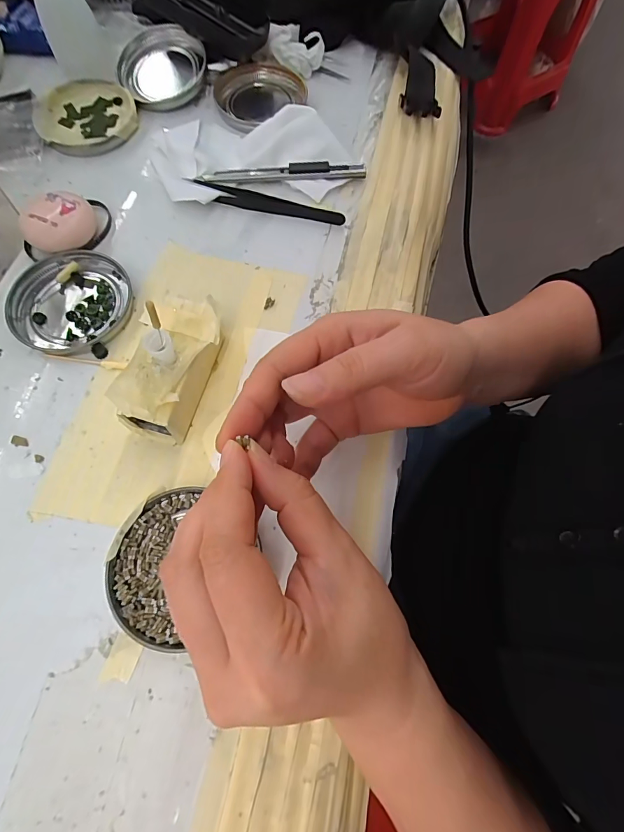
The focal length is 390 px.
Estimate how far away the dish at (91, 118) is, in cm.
32.7
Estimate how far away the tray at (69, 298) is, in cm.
26.8
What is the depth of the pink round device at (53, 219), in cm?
27.9
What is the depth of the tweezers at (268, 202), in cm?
29.9
